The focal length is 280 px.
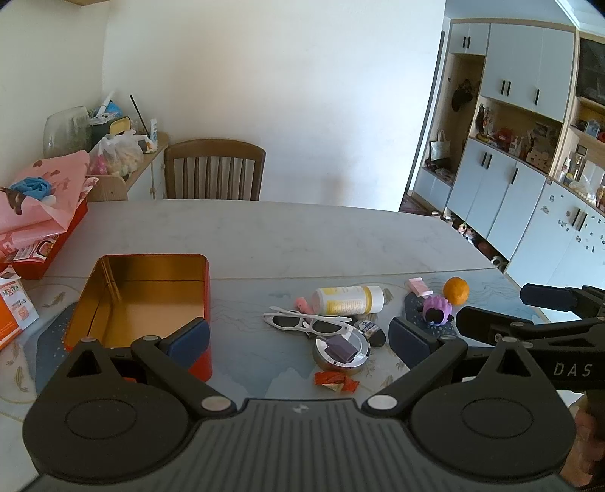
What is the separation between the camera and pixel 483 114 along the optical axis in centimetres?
209.0

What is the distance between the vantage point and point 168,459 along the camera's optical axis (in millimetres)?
36

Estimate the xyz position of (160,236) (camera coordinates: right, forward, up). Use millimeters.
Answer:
(-289, 541, 33)

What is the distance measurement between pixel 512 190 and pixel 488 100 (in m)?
0.979

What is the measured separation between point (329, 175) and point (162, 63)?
0.991 m

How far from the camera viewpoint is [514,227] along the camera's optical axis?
6.009 feet

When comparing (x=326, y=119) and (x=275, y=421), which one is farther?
(x=326, y=119)

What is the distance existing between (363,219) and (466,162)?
2.285 m

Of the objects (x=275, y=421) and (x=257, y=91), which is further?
(x=257, y=91)

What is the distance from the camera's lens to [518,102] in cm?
157.2

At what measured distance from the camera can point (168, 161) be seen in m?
1.083

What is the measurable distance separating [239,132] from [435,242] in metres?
0.959

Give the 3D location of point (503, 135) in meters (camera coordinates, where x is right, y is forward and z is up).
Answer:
(1.999, 2.061, 1.140)

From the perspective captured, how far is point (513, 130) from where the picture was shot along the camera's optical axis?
6.364ft

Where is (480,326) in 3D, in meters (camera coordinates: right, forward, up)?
(0.106, 0.138, -0.044)

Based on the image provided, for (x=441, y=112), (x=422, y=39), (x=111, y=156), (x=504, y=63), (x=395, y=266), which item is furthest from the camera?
(x=441, y=112)

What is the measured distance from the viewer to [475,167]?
2.218m

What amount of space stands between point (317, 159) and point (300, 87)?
37.3 cm

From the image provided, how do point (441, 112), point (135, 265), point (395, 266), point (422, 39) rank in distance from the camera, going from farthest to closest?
point (441, 112), point (422, 39), point (395, 266), point (135, 265)

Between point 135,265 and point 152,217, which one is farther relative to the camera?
point 152,217

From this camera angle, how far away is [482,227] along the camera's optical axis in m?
2.204

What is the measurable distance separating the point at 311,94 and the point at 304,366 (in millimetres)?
1194

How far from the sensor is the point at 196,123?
1119mm
